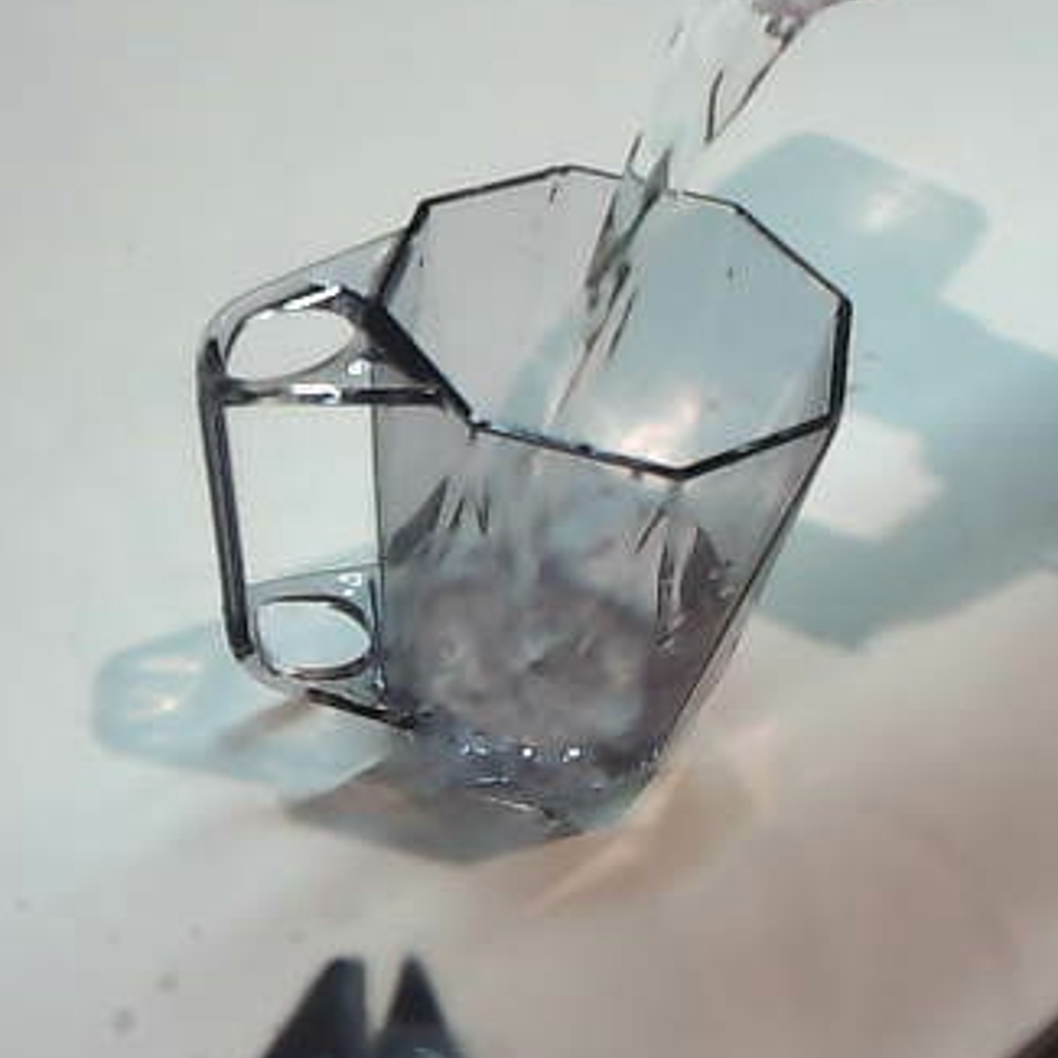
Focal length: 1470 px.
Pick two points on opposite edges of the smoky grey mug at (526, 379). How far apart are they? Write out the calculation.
Actual size ≈ 11.1 cm
Opposite edges: (352, 712), (623, 196)
Size in the image = √((623 − 352)² + (712 − 196)²) = 583 px
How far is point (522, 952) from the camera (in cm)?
26.6
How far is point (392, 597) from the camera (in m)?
0.27
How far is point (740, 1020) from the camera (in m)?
0.26
